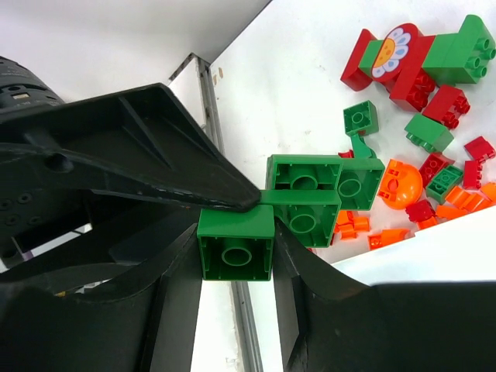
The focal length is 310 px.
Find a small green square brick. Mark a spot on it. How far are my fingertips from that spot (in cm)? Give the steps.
Where the fingertips would meet: pixel (238, 227), depth ≈ 14.9 cm
Small green square brick: pixel (360, 116), depth ≈ 34.9 cm
Ahead = object depth - fingertip depth = 34.9 - 14.9 = 20.0 cm
Right of the fingertips ≈ 13.2 cm
Down from the fingertips ≈ -10.1 cm
Distance = sqrt(ahead^2 + right^2 + down^2) = sqrt(20.0^2 + 13.2^2 + (-10.1)^2) = 26.0 cm
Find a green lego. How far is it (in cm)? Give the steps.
Position in the image: (429, 135)
Edges: (408, 123), (447, 145)
Span in the image = sqrt((447 - 408)^2 + (145 - 123)^2) = 45 px
True span ≈ 4.1 cm
Distance = focal length * true span / span in the image = 310 * 4.1 / 45 = 28.2 cm
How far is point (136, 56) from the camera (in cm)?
66.6
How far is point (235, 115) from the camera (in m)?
0.542
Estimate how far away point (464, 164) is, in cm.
28.0
